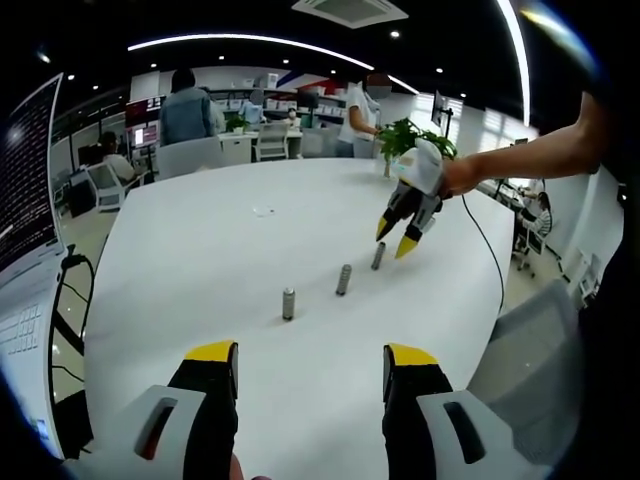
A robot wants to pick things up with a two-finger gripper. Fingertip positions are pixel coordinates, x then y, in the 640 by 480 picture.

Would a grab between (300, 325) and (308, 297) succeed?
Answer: No

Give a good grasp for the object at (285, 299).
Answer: [[272, 303], [305, 310]]

